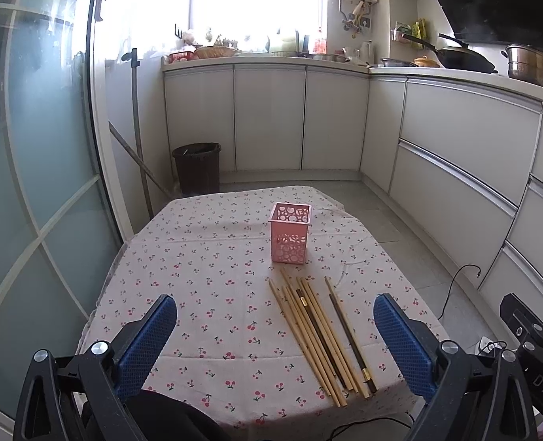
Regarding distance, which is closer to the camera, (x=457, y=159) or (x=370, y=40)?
(x=457, y=159)

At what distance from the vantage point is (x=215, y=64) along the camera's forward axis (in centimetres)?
111.4

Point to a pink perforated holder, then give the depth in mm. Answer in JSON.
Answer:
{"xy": [290, 238], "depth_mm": 458}

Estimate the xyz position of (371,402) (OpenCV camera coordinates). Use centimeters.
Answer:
(14.6, 26.7, 26.3)

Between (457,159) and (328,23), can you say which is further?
(328,23)

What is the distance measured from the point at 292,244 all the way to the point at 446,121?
0.803 metres

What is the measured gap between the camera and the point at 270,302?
1.327ft

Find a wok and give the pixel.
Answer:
[462,56]

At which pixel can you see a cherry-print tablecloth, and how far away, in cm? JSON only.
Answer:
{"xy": [205, 288], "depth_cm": 42.7}

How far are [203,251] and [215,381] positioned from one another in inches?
11.70

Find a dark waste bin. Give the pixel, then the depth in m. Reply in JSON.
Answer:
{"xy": [196, 167], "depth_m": 1.128}

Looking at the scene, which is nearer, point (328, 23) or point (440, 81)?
point (440, 81)

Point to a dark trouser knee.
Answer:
(173,425)

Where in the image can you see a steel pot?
(532,66)

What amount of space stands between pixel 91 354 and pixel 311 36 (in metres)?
2.120

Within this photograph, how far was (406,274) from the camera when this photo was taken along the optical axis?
81.7 centimetres

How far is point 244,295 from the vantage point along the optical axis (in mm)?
415

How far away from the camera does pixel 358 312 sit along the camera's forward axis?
14.89 inches

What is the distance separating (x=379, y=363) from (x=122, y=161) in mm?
950

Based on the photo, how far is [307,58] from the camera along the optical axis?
1138mm

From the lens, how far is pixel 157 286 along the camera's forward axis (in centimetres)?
42.4

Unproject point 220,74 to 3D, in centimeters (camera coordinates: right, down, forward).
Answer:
(-28.1, -80.5, 114.6)

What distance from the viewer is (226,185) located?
1.473m
